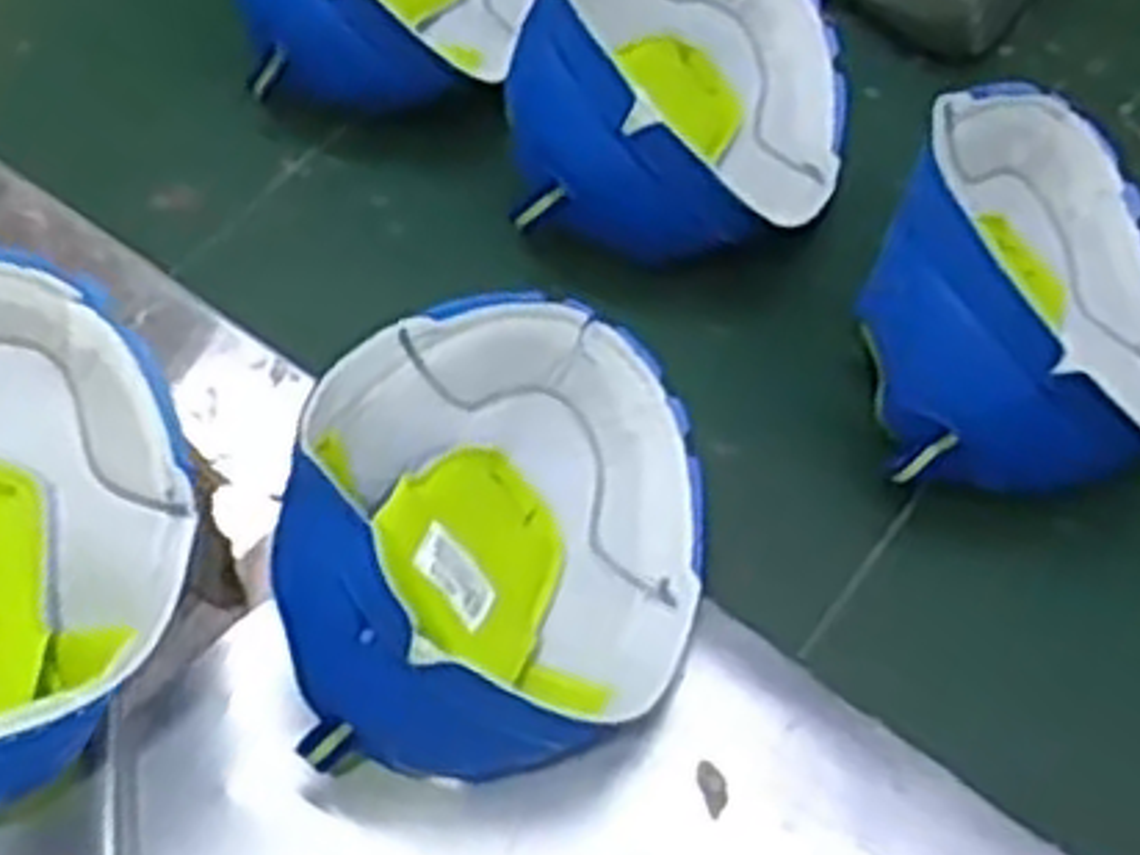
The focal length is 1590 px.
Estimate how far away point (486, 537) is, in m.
0.504
